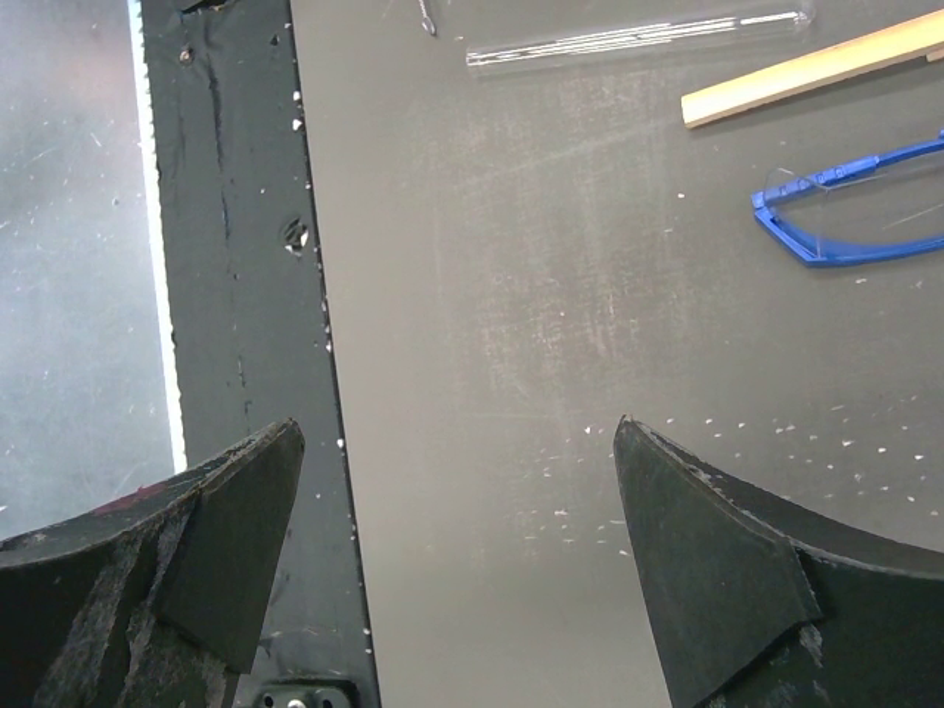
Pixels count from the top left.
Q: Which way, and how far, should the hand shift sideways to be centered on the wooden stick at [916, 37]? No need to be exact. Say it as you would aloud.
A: Seventeen centimetres to the right
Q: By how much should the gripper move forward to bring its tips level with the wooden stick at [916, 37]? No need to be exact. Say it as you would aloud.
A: Fourteen centimetres
